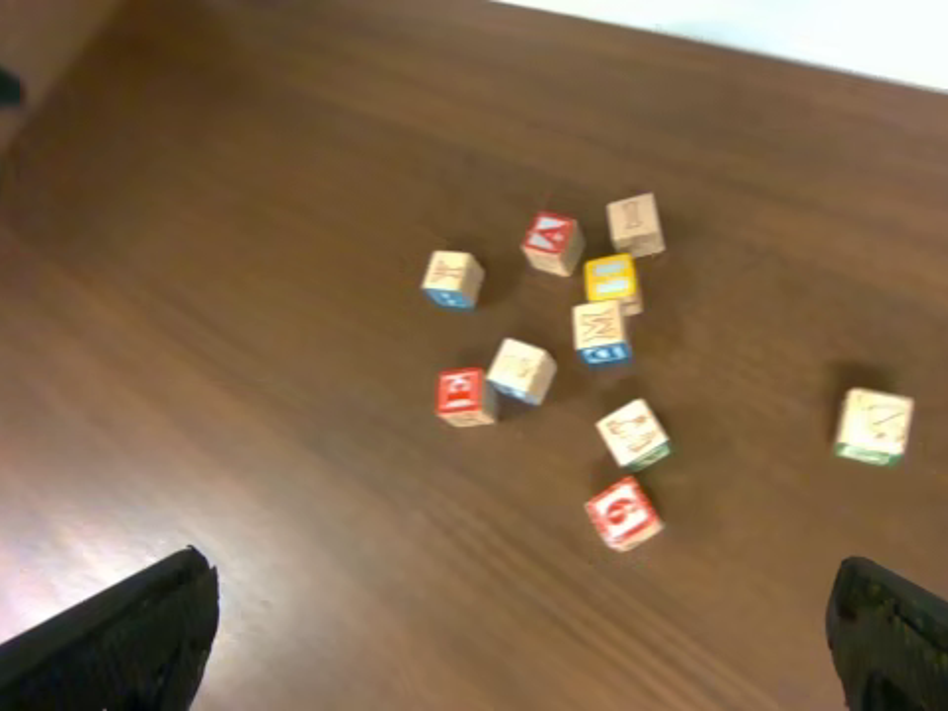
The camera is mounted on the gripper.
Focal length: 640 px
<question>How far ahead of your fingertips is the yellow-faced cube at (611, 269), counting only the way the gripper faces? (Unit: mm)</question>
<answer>The yellow-faced cube at (611, 269) is 328 mm ahead.</answer>
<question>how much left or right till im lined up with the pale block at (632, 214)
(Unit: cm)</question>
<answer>Probably 7.2 cm to the right.</answer>
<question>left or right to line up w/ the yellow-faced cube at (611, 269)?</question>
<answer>Hmm, right.</answer>
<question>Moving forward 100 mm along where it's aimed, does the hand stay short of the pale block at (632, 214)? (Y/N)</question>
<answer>Y</answer>
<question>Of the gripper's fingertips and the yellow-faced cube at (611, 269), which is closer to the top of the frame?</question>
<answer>The yellow-faced cube at (611, 269) is closer to the top edge than the gripper's fingertips.</answer>
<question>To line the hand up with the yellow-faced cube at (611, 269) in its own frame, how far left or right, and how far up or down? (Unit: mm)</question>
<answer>The gripper should go 57 mm to the right and 51 mm down.</answer>
